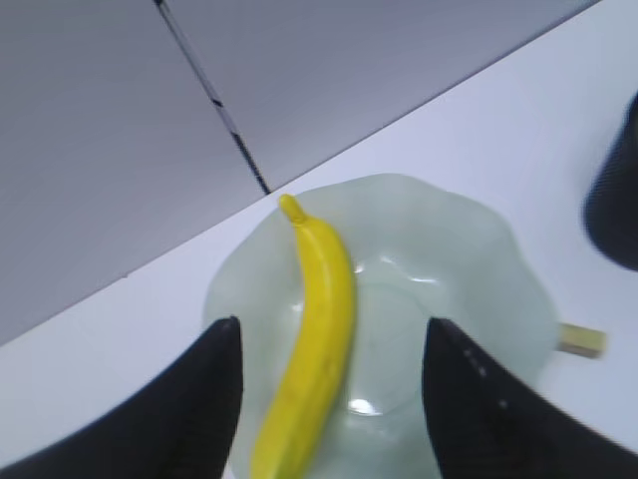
Camera-wise, the surface at (3, 372) or the banana located at (317, 310), which is closer?
A: the banana located at (317, 310)
B: the surface at (3, 372)

A: the banana located at (317, 310)

closer one? the surface at (143, 219) / the surface at (470, 460)
A: the surface at (470, 460)
B: the surface at (143, 219)

A: the surface at (470, 460)

Please determine whether the plate located at (469, 289) is closer to the camera than the surface at (578, 53).
A: Yes
B: No

A: Yes

the surface at (16, 428) or the surface at (512, 423) nearer to camera
A: the surface at (16, 428)
B: the surface at (512, 423)

B: the surface at (512, 423)

Find the depth of the surface at (483, 189).
A: 379 millimeters
B: 691 millimeters

A: 379 millimeters

